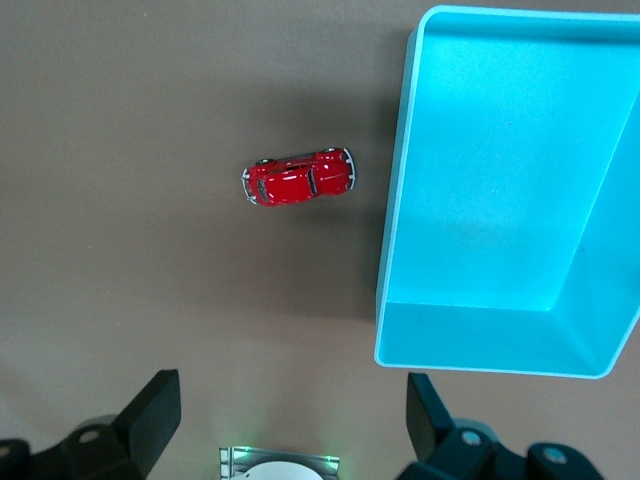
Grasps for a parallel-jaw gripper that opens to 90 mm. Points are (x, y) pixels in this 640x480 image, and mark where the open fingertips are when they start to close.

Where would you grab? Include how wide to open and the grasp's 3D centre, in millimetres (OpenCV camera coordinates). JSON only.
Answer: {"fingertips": [[292, 148], [304, 204]], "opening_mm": 61, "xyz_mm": [-25, -67, 405]}

